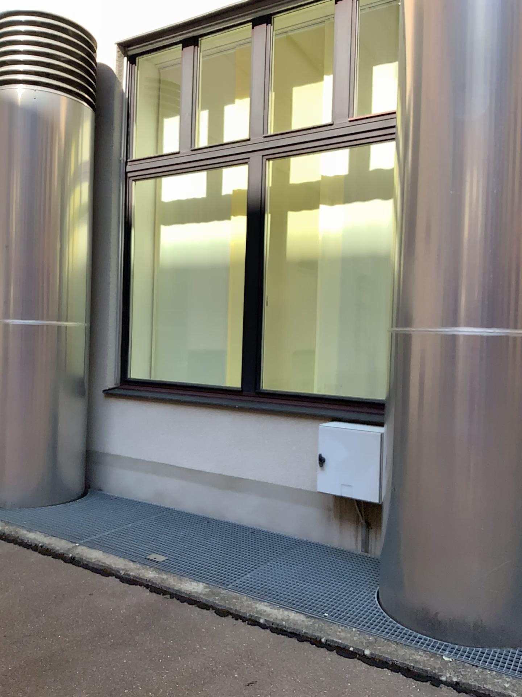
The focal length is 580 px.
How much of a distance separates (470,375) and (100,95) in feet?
12.2

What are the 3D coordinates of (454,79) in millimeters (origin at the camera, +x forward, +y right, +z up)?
(2453, 809, 1126)

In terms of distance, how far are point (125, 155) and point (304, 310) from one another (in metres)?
2.02

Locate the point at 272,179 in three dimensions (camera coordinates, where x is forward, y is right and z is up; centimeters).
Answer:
(457, 8, 131)

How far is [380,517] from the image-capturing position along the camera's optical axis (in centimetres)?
346

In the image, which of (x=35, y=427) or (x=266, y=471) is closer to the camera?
(x=266, y=471)

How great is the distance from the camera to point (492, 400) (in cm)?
241

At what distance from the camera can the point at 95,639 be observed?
8.10ft

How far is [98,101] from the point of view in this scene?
4617mm

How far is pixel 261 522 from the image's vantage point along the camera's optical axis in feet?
12.9

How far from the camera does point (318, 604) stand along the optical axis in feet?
9.02

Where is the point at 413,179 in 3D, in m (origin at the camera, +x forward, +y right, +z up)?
(2.57, 0.67, 0.73)

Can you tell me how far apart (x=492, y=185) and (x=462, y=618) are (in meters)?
1.81

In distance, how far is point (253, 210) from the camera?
15.2ft

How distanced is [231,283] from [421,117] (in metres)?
2.47

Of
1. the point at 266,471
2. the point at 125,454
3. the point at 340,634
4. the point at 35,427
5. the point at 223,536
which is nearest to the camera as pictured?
the point at 340,634

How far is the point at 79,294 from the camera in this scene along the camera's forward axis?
439cm

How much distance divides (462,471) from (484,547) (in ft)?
1.07

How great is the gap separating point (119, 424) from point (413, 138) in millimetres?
3164

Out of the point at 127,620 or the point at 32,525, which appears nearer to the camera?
the point at 127,620

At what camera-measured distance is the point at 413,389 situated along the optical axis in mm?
2562

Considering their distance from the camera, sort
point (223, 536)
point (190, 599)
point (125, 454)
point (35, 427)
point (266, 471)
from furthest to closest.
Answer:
point (125, 454)
point (35, 427)
point (266, 471)
point (223, 536)
point (190, 599)

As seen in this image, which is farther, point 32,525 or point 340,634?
point 32,525
